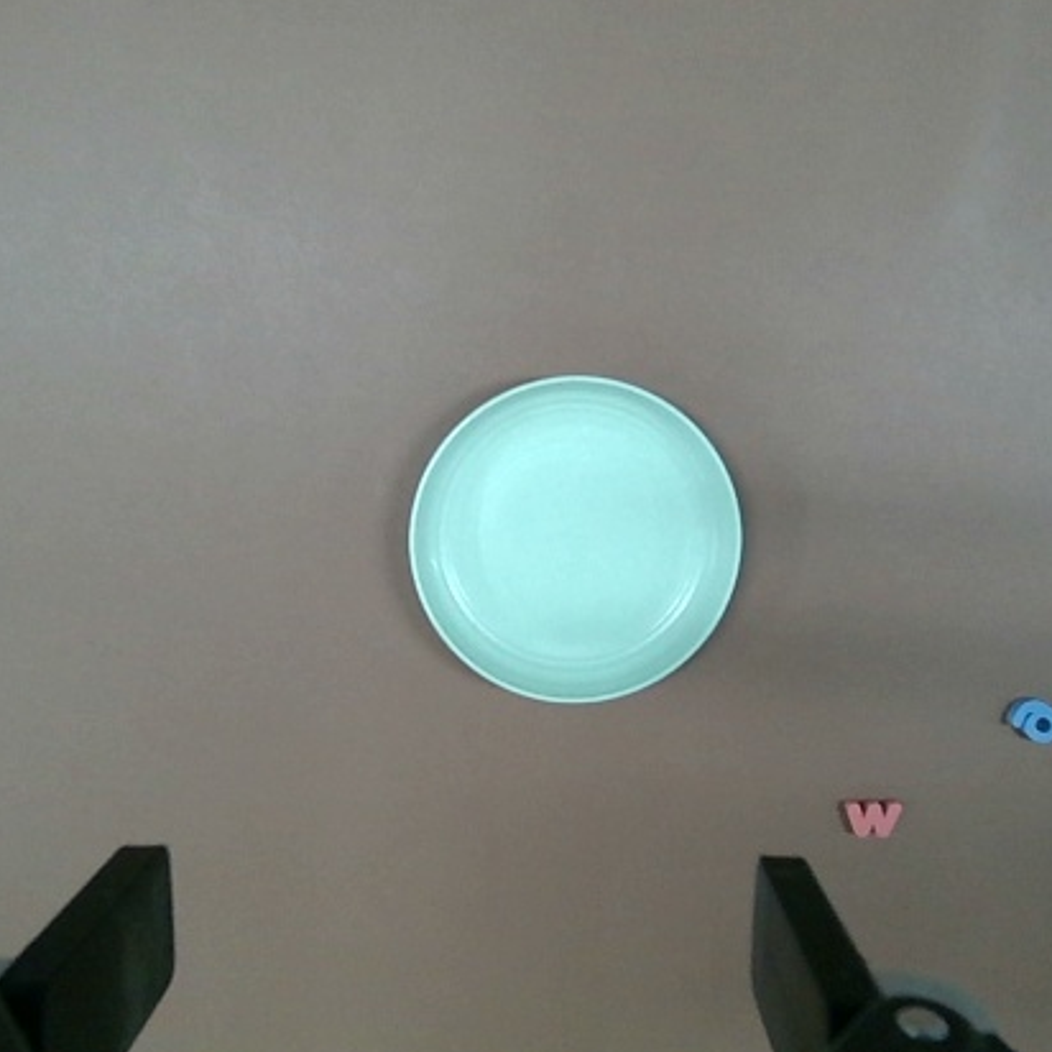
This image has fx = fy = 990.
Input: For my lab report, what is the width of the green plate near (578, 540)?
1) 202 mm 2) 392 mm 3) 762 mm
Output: 1)
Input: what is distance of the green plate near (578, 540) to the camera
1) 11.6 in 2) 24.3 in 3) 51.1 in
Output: 2)
